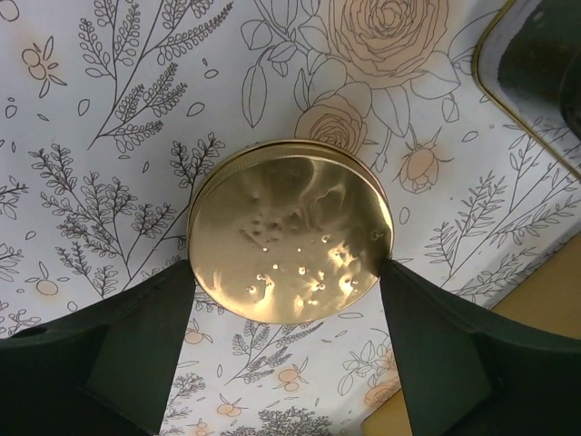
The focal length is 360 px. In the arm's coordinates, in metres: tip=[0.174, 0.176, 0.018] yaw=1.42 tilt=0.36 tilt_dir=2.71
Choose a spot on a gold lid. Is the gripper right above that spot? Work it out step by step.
Gold lid: pixel (291, 226)
Going straight down, the gripper lands at: (287, 268)
Gap right in the picture ≈ 0.000 m
Gap up in the picture ≈ 0.024 m
Picture right, in the arm's axes = (cos(yaw), sin(yaw)) = (cos(1.42), sin(1.42)) = (0.150, 0.989)
Picture up, in the arm's axes = (-sin(yaw), cos(yaw)) = (-0.989, 0.150)
Move = gap right * picture right + gap up * picture up = 0.000 * (0.150, 0.989) + 0.024 * (-0.989, 0.150) = (-0.024, 0.004) m
Goal = tip + move = (0.174, 0.176) + (-0.024, 0.004) = (0.150, 0.180) m
Length of the move = sqrt((-0.024)^2 + 0.004^2) = 0.024 m
Lined up (within 0.02 m)? 0.024 >= 0.02, so no
